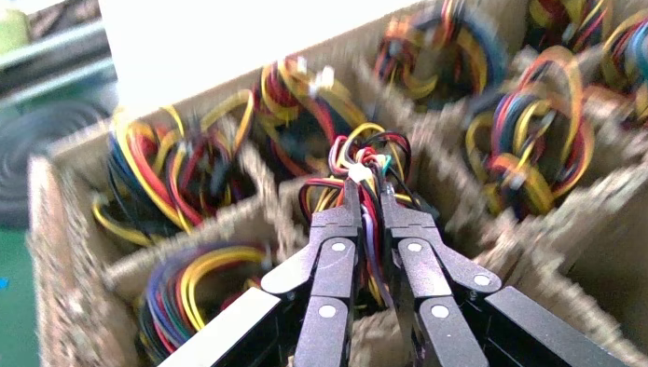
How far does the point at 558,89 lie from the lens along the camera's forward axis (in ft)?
0.750

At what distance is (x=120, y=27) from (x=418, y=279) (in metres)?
0.865

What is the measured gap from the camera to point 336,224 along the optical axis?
125 millimetres

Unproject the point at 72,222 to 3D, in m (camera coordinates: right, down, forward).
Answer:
(-0.126, 0.019, 0.207)

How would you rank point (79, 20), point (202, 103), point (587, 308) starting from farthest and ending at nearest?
point (79, 20) > point (202, 103) > point (587, 308)

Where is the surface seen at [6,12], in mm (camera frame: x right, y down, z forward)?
(-931, -501, 1231)

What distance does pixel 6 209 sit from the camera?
2.671ft

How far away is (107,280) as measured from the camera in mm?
193

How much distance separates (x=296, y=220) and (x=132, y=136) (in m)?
0.095

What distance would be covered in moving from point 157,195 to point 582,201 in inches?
8.32

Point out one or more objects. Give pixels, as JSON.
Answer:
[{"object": "power supply", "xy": [352, 323]}]

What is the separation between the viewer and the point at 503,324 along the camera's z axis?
8.7 cm

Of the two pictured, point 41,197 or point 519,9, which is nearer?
point 41,197

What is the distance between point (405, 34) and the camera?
0.255m

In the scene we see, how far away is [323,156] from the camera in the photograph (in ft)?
0.878

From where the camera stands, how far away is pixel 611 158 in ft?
0.714

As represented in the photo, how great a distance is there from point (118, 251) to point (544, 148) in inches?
9.81

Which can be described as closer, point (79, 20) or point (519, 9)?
point (519, 9)
